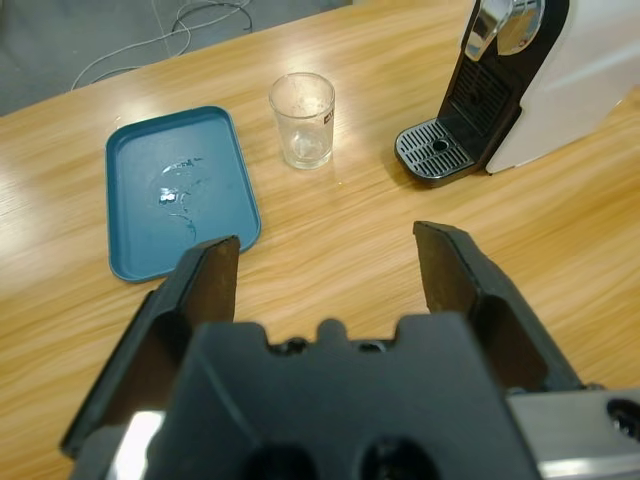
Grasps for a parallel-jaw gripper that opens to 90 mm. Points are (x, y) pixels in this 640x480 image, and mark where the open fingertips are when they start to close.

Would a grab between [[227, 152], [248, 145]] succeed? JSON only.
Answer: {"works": true}

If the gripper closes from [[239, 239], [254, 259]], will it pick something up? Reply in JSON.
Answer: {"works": true}

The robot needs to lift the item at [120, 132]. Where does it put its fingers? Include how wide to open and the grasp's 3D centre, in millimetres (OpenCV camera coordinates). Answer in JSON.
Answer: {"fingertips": [[100, 201], [124, 193]], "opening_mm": 29, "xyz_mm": [-268, -77, 370]}

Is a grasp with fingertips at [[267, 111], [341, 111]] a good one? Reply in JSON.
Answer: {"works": true}

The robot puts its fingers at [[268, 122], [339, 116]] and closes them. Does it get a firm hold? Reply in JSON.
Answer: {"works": true}

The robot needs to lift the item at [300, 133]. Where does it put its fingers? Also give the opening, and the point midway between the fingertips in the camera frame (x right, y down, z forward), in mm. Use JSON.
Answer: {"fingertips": [[265, 118], [341, 111]], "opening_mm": 90, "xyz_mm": [-27, -170, 349]}

